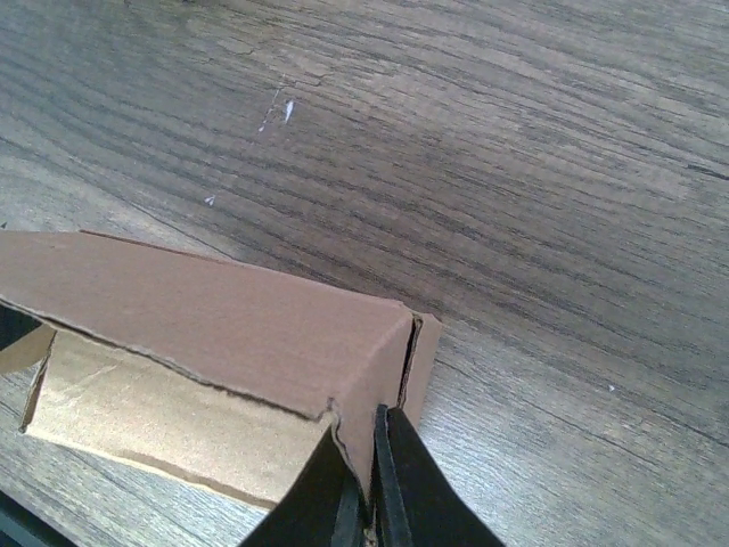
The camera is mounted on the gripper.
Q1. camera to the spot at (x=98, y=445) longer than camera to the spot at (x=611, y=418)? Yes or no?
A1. No

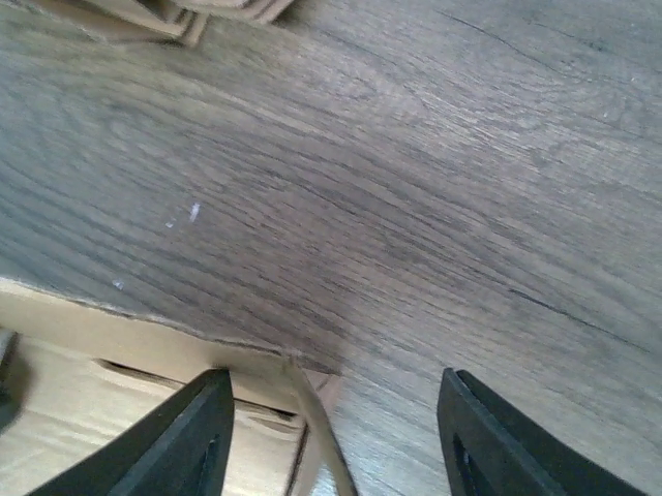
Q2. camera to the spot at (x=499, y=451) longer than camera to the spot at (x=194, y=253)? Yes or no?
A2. No

